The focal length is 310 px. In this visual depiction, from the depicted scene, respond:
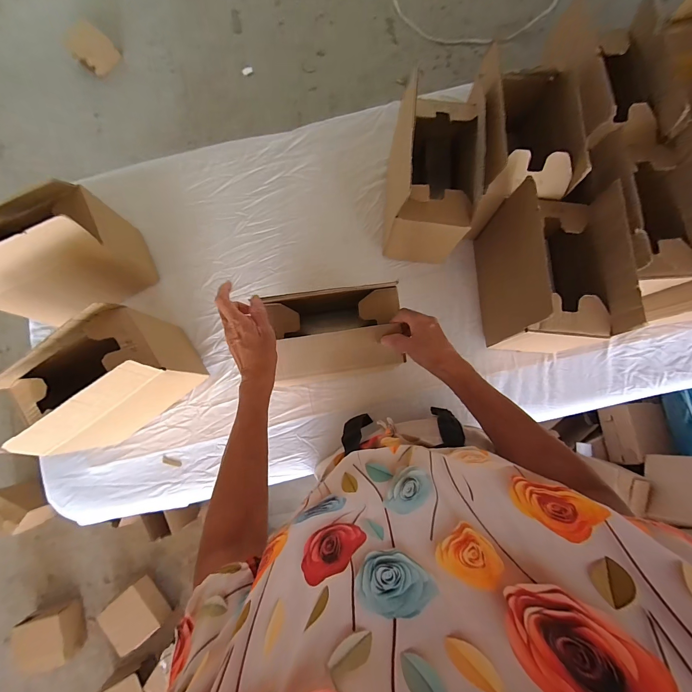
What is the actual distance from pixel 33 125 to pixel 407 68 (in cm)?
193.4

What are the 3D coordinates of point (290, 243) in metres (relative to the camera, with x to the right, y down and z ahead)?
(-0.127, -0.234, 0.712)

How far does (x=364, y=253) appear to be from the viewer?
0.70 metres

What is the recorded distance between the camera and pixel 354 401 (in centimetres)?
65.4

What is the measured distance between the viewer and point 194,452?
0.65 m

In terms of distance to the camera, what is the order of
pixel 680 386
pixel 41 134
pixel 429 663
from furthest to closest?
pixel 41 134 > pixel 680 386 > pixel 429 663

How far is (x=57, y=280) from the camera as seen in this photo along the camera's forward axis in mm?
571

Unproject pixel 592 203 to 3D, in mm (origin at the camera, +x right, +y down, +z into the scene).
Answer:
(410, -236, 520)

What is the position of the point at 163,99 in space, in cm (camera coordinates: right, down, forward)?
(-94.5, -127.5, 161.4)

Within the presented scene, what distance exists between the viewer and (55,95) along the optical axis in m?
1.61

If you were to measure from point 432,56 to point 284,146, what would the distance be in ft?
4.85

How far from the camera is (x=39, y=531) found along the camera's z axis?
1.27 metres

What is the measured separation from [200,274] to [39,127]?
5.861 feet

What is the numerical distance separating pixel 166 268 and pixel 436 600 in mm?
774

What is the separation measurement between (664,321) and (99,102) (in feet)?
8.07

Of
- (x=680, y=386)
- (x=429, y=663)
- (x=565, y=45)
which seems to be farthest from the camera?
(x=680, y=386)

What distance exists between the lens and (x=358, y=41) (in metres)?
1.63

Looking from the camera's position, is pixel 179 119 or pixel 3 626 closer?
pixel 3 626

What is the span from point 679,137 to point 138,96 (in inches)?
85.52

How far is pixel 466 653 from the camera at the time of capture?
143 millimetres

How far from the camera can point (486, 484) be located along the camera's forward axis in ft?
0.78

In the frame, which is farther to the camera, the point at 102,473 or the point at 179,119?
the point at 179,119

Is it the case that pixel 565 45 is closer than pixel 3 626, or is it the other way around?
pixel 565 45
